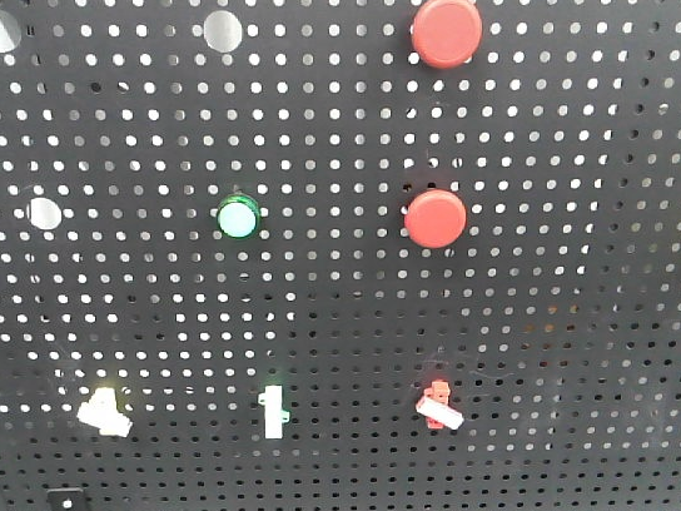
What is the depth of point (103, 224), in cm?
40.9
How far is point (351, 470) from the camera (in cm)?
50.9
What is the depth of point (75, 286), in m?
0.43
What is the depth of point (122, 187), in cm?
39.7
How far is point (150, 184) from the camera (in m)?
0.40
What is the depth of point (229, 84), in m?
0.37
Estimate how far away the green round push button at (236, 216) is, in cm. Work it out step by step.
Endpoints: (221, 232), (252, 201)
Real size ≈ 2.8 cm
Size in pixels = √((252 − 221)² + (232 − 201)²) = 44 px
Focal length ≈ 620 px
Depth = focal length × real size ÷ size in pixels = 620 × 2.8 ÷ 44 = 39.5 cm
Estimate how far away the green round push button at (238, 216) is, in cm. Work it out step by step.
Endpoints: (222, 201), (253, 232)
Real size ≈ 2.8 cm
Size in pixels = √((253 − 222)² + (232 − 201)²) = 44 px
Depth = focal length × real size ÷ size in pixels = 620 × 2.8 ÷ 44 = 39.5 cm
